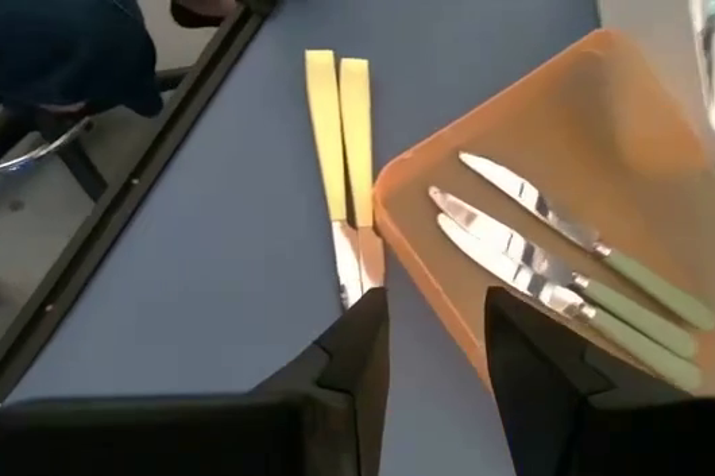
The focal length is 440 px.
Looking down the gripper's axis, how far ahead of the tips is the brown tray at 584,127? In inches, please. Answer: 9.1 in.
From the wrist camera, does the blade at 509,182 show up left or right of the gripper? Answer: Right.
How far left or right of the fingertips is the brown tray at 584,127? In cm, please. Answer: 13.0 cm to the right.
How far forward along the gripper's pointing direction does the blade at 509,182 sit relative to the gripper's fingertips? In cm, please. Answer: 19.8 cm.
